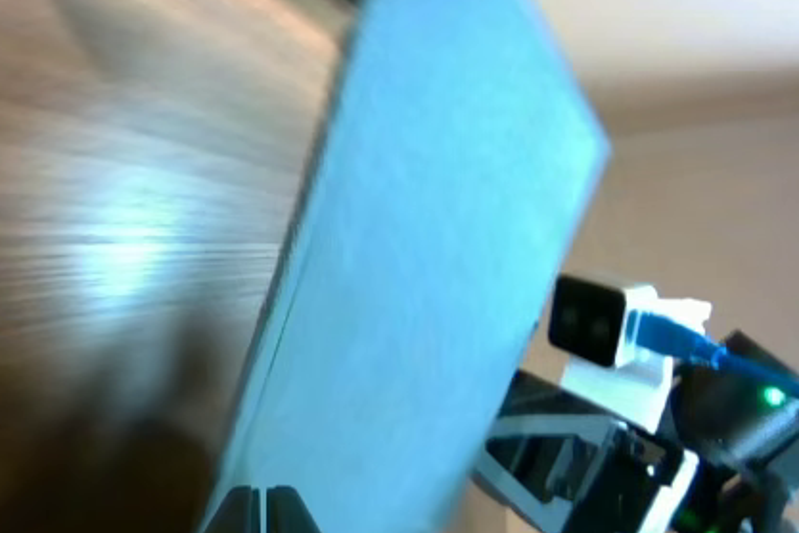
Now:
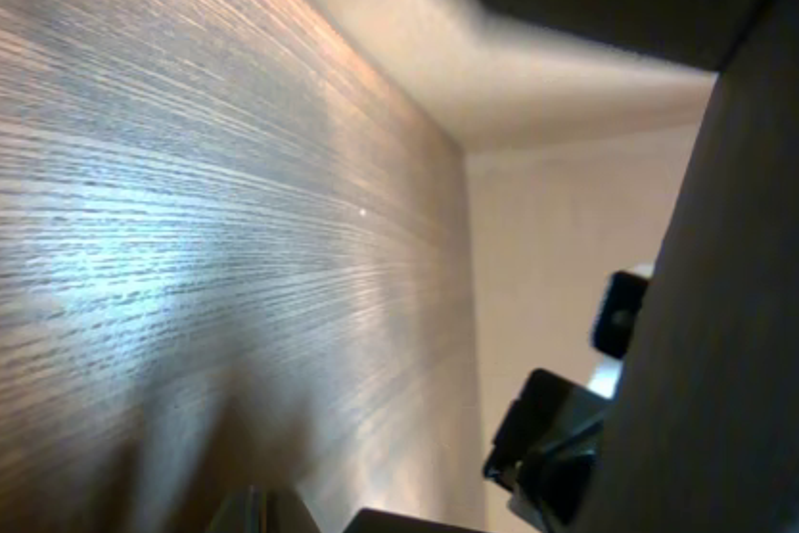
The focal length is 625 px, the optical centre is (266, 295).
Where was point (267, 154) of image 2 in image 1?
[209, 130]
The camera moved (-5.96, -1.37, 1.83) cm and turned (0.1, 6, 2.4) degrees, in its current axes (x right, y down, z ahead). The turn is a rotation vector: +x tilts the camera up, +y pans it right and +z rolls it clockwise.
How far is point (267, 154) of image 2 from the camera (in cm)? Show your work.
Match in image 1: (209, 130)
Lens distortion: small
Corrected for the turn = (209, 130) rotated by (-0.1, -6, -2.4) degrees = (135, 133)
Parallax in x = 135 − 267 = -132 px
Pixels from centre = 135 − 266 = -131 px
Depth = (focal length × move right − pixels from centre × move ahead) / parallax = (625 × (-5.96) − (-131) × 1.83) / (-132) = (-3725 − (-239.73)) / (-132) = -3485.27 / (-132) = 26.4 cm
